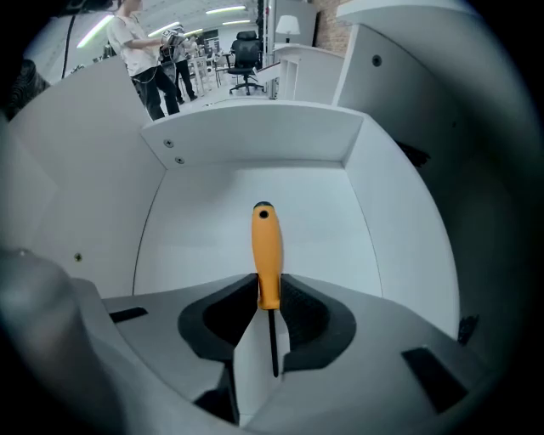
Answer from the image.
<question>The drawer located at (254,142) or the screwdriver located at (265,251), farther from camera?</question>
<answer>The drawer</answer>
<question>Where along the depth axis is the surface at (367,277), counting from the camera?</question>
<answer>Around 11.6 cm</answer>
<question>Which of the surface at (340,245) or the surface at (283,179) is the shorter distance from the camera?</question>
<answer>The surface at (340,245)</answer>
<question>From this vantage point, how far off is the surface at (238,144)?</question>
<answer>Around 16.4 cm</answer>
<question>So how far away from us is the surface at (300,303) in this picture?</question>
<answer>Around 7.0 cm</answer>
